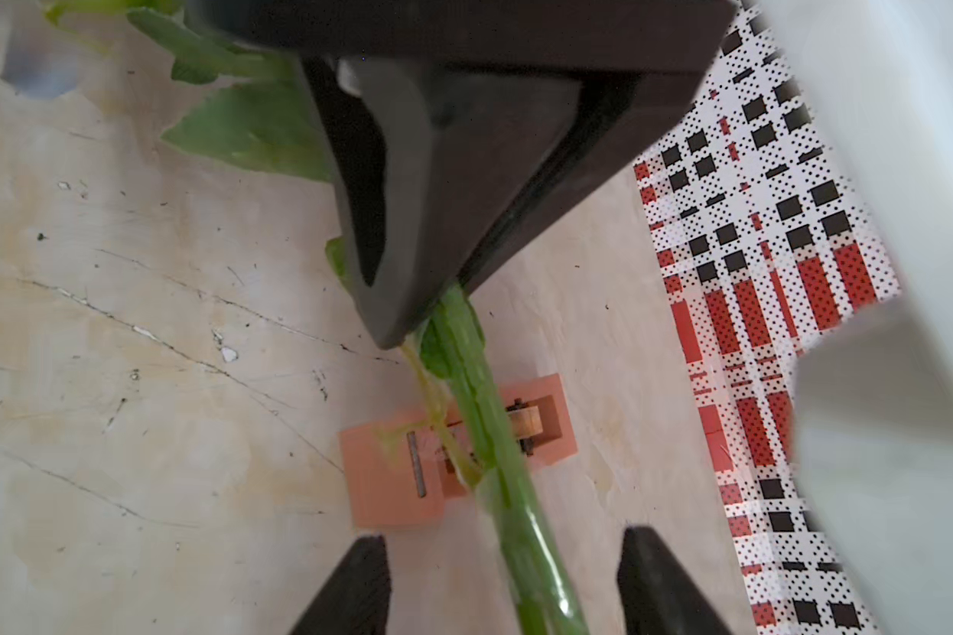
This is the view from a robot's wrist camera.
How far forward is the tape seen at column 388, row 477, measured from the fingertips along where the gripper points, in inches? 4.4 inches.
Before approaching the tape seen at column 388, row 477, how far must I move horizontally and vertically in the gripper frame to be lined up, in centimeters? Left 5.2 centimeters / down 9.1 centimeters.
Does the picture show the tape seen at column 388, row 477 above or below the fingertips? Above.
